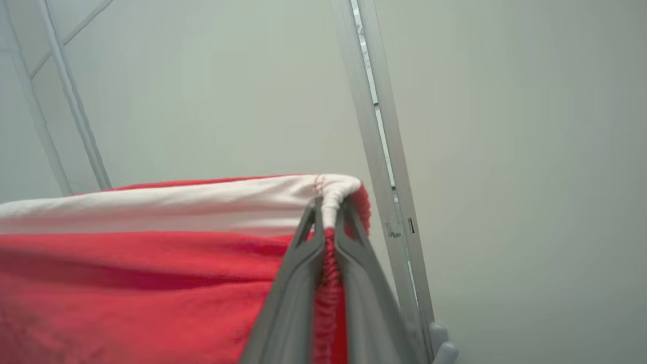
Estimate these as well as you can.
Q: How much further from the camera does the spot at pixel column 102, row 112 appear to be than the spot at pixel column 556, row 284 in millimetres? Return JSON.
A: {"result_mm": 398}
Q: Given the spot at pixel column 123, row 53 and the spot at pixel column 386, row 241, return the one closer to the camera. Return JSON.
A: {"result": "spot at pixel column 386, row 241"}
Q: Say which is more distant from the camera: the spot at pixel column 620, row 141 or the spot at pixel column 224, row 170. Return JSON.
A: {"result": "spot at pixel column 224, row 170"}
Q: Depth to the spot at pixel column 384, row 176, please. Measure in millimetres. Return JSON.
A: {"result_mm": 592}
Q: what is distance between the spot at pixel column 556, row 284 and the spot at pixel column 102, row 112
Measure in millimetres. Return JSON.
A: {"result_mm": 1320}
